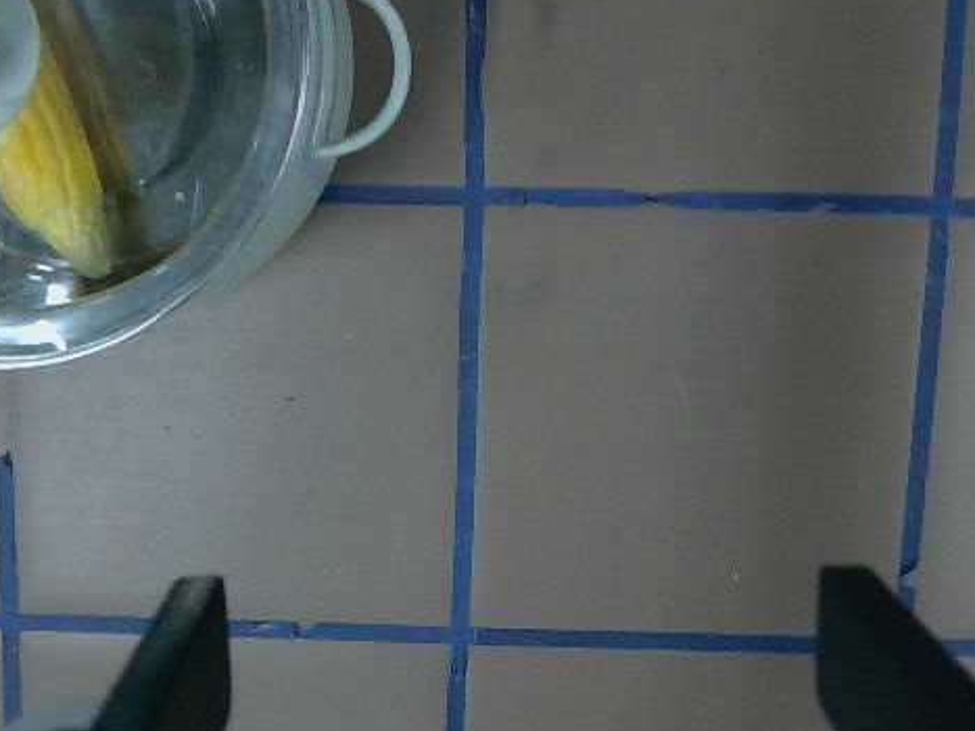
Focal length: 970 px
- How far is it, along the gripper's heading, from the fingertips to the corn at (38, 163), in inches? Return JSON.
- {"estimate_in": 9.9}
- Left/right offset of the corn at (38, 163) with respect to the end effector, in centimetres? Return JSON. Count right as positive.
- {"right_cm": -18.1}
